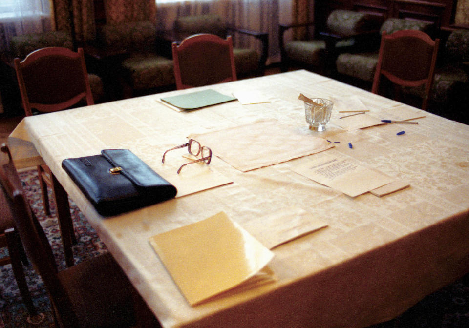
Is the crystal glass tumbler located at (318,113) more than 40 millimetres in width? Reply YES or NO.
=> YES.
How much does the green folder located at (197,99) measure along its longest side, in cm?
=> Approximately 28.8 centimetres.
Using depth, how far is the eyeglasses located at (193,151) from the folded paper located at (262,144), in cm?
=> Approximately 23.4 centimetres.
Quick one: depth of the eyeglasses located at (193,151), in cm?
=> Approximately 230.6 centimetres.
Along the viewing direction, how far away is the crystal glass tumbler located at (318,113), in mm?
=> Approximately 2444 millimetres.
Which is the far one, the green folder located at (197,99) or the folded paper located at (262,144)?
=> The green folder.
